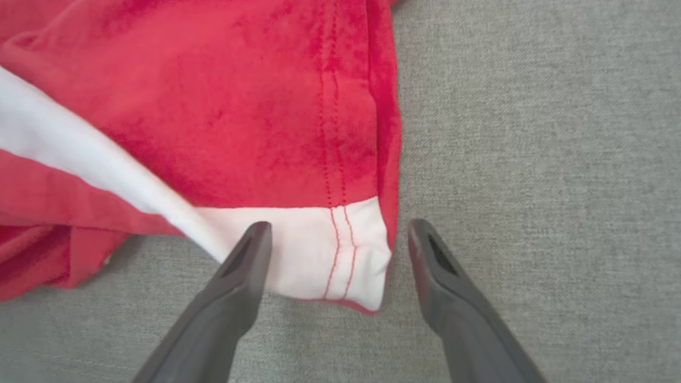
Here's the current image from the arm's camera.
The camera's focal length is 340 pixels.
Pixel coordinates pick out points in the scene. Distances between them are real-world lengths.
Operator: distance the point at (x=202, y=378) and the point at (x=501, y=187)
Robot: 10.2 centimeters
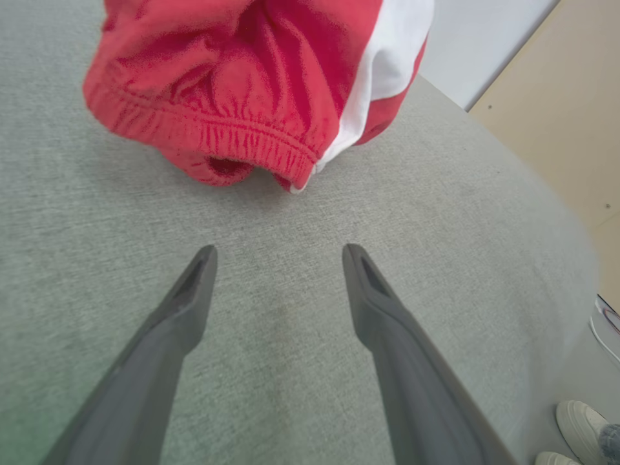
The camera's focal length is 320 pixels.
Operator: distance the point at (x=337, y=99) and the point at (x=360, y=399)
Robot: 13.1 centimeters
